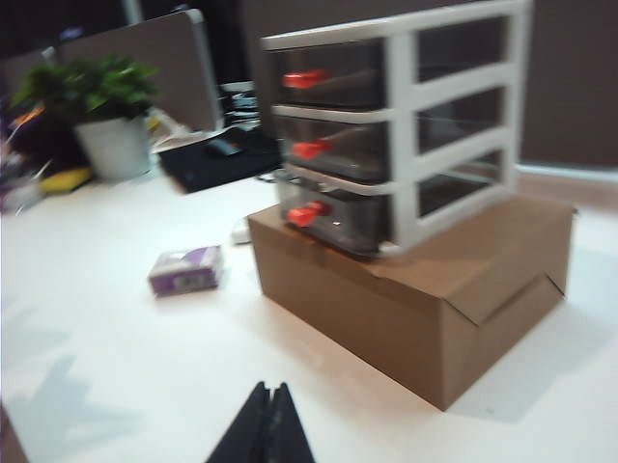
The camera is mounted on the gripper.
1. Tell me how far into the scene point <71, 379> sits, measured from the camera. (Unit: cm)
38.7
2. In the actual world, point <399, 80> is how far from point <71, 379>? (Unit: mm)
365
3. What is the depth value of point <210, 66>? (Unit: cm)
125.2
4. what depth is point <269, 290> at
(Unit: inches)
17.6
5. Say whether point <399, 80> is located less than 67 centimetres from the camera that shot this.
Yes
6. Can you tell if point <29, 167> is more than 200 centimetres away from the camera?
No
